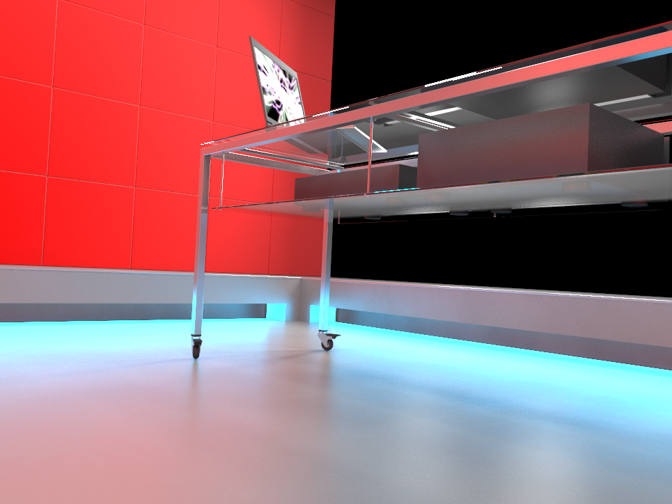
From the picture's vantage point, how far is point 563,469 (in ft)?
3.22

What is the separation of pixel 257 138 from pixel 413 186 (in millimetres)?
484

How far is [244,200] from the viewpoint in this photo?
14.0ft

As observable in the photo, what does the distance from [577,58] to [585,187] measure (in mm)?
243

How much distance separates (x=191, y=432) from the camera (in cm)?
110

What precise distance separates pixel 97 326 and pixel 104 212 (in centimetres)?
107

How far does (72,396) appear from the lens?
135cm

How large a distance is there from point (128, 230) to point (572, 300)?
2.60 meters

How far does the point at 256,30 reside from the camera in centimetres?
432

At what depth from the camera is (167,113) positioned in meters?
3.90

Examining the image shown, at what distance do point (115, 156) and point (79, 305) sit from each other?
1.09 metres

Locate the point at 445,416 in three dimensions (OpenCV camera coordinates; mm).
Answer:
(234, 352, 1316)

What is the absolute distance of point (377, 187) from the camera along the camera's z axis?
158 cm

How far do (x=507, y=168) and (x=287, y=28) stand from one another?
358 cm

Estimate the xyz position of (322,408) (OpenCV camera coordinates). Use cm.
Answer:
(-3, 34, 134)

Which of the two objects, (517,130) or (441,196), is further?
(441,196)

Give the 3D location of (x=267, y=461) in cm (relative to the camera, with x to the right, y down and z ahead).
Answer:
(-11, 32, 96)

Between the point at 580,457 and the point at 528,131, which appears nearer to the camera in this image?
the point at 580,457

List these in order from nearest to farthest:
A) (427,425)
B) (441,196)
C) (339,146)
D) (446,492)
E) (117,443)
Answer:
(446,492) → (117,443) → (427,425) → (441,196) → (339,146)

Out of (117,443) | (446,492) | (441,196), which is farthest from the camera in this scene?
(441,196)

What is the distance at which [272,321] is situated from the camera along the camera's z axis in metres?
3.47

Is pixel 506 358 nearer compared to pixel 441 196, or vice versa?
pixel 441 196

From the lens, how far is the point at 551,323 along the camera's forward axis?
2.36 metres
